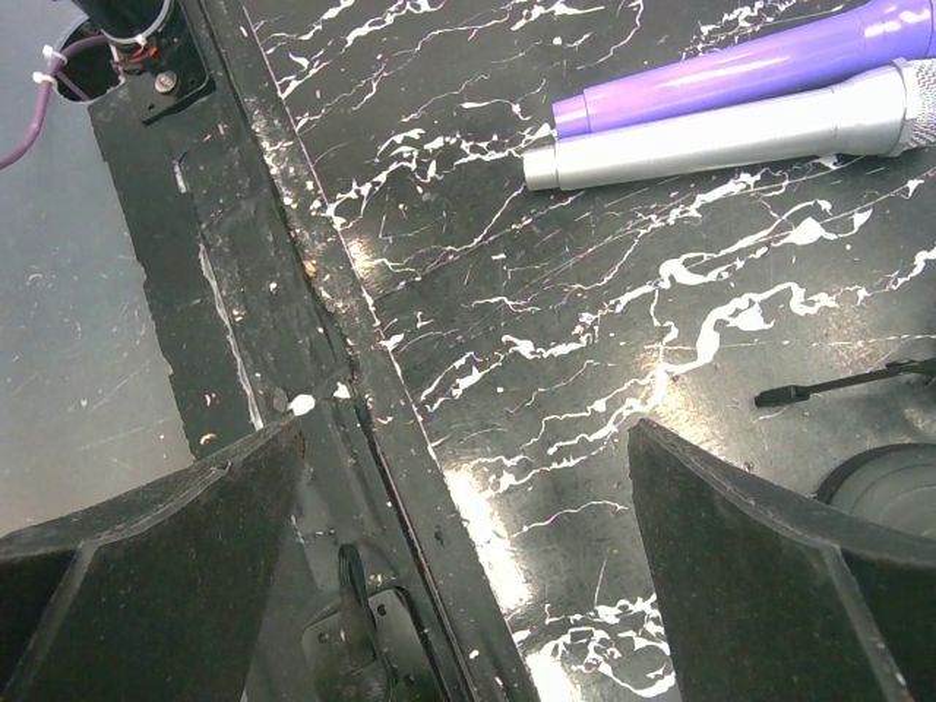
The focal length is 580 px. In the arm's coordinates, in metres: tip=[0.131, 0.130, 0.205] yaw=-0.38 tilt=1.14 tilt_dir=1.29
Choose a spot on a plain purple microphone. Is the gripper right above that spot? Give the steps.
Plain purple microphone: at (824, 51)
Where the gripper would land: (539, 477)
Offset right in the picture ≈ 0.172 m
Offset up in the picture ≈ 0.228 m
Picture right, in the arm's axes = (cos(yaw), sin(yaw)) = (cos(-0.38), sin(-0.38)) = (0.929, -0.371)
Picture up, in the arm's axes = (-sin(yaw), cos(yaw)) = (0.371, 0.929)
Move = offset right × picture right + offset up × picture up = 0.172 × (0.929, -0.371) + 0.228 × (0.371, 0.929) = (0.244, 0.148) m
New position = tip + move = (0.131, 0.130) + (0.244, 0.148) = (0.375, 0.278) m
Length of the move = √(0.244² + 0.148²) = 0.285 m
Lined up (within 0.02 m)? 0.285 ≥ 0.02, so no
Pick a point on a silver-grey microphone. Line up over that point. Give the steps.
Silver-grey microphone: at (879, 113)
Where the gripper would land: (539, 477)
Offset right in the picture ≈ 0.189 m
Offset up in the picture ≈ 0.181 m
Picture right, in the arm's axes = (cos(yaw), sin(yaw)) = (cos(-0.38), sin(-0.38)) = (0.929, -0.371)
Picture up, in the arm's axes = (-sin(yaw), cos(yaw)) = (0.371, 0.929)
Move = offset right × picture right + offset up × picture up = 0.189 × (0.929, -0.371) + 0.181 × (0.371, 0.929) = (0.243, 0.098) m
New position = tip + move = (0.131, 0.130) + (0.243, 0.098) = (0.374, 0.228) m
Length of the move = √(0.243² + 0.098²) = 0.262 m
Lined up before moving (within 0.02 m)? 0.262 ≥ 0.02, so no
